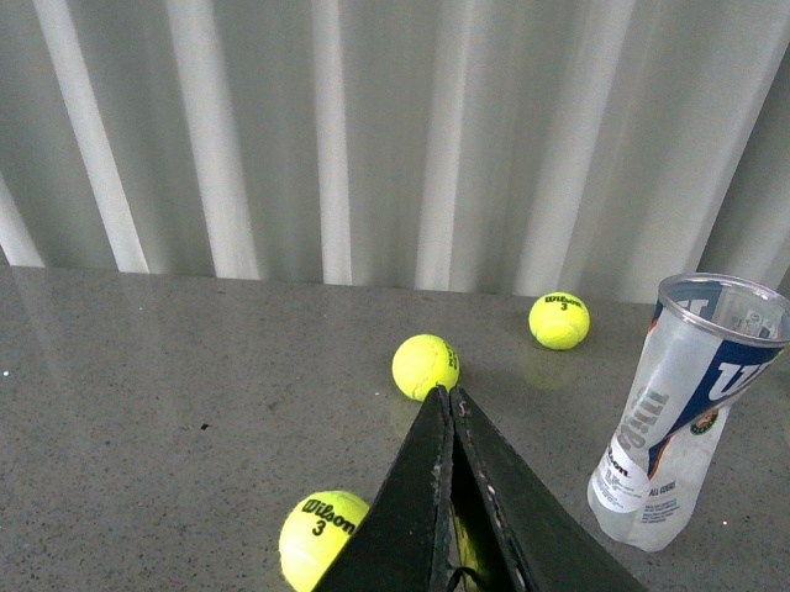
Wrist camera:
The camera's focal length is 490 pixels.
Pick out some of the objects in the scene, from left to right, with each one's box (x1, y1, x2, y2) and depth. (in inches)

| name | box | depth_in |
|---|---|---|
| yellow tennis ball | [279, 491, 369, 592] | 12.2 |
| yellow tennis ball | [393, 334, 460, 401] | 18.6 |
| yellow tennis ball | [528, 292, 590, 350] | 22.5 |

